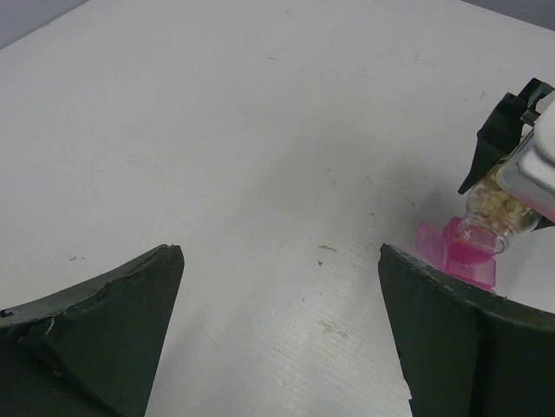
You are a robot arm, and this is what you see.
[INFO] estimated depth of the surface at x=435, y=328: 0.094 m
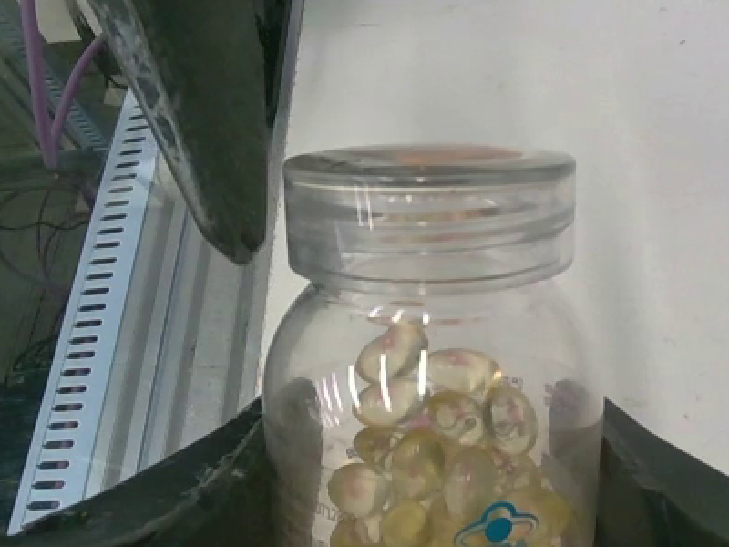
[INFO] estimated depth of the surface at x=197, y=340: 0.424 m
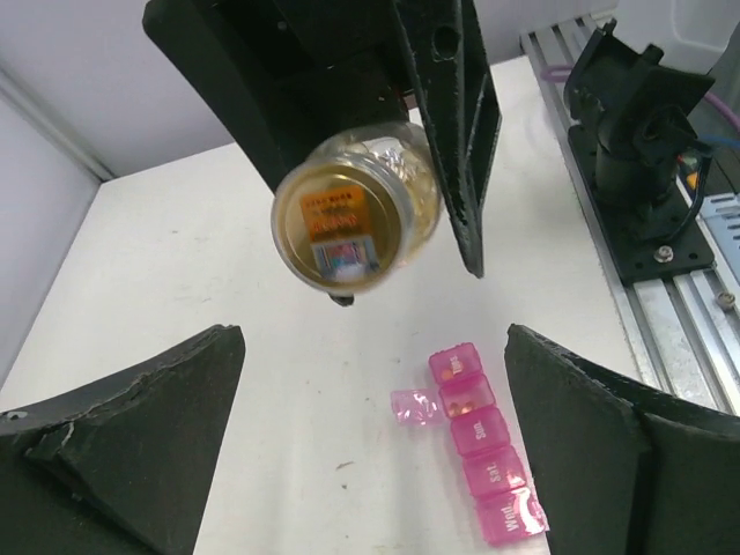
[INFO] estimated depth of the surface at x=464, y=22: 0.154 m
